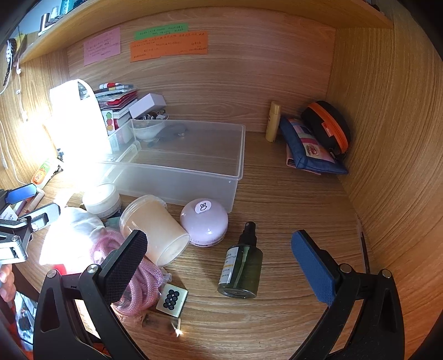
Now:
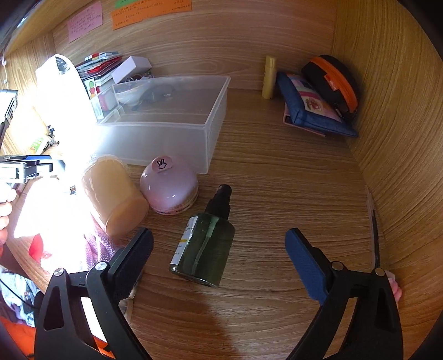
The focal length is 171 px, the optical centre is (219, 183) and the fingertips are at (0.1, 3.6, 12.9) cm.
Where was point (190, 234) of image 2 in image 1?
[234, 260]
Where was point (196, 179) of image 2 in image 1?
[227, 218]
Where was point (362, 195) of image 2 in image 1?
[352, 221]
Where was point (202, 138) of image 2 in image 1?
[233, 186]
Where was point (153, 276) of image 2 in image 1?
[197, 297]
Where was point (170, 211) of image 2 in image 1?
[207, 244]
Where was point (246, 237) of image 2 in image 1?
[267, 260]
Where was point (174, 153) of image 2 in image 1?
[205, 196]
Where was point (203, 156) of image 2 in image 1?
[230, 199]
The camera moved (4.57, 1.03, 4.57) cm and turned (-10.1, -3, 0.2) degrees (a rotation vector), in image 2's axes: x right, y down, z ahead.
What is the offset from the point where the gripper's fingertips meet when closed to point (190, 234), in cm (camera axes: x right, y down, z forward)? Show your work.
In image 1: (234, 260)
Lens distortion: small
Without the rotation = (234, 260) rotated by (10.1, 3, -0.2) degrees = (242, 226)
Parallax in x = 242 - 190 = 52 px
Pixels from centre = 242 - 219 = 23 px
Depth = (focal length * move right - pixels from centre * move ahead) / parallax = (171 * 4.57 - 23 * 4.57) / 52 = (781.47 - 105.11) / 52 = 676.36 / 52 = 13.0 cm
Right of the camera = (x - centre x) * depth / focal length = (190 - 219) * 13.0 / 171 = -2.2 cm
Down from the camera = (y - centre y) * depth / focal length = (234 - 183) * 13.0 / 171 = 3.9 cm
Offset = (right, down, depth) - fingertips = (-2.2, 3.9, 13.0) - (0.1, 3.6, 12.9) = (-2.3, 0.3, 0.1) cm
Between the fingers? maybe
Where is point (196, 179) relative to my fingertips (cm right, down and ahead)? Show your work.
In image 1: (227, 218)
Lens distortion: small
Without the rotation = (227, 218) rotated by (10.1, 3, -0.2) degrees = (236, 187)
Parallax in x = 236 - 196 = 40 px
Pixels from centre = 236 - 219 = 17 px
Depth = (focal length * move right - pixels from centre * move ahead) / parallax = (171 * 4.57 - 17 * 4.57) / 40 = (781.47 - 77.69) / 40 = 703.78 / 40 = 17.6 cm
Right of the camera = (x - centre x) * depth / focal length = (196 - 219) * 17.6 / 171 = -2.4 cm
Down from the camera = (y - centre y) * depth / focal length = (179 - 183) * 17.6 / 171 = -0.4 cm
Offset = (right, down, depth) - fingertips = (-2.4, -0.4, 17.6) - (0.1, 3.6, 12.9) = (-2.5, -4.0, 4.7) cm
Between the fingers? no
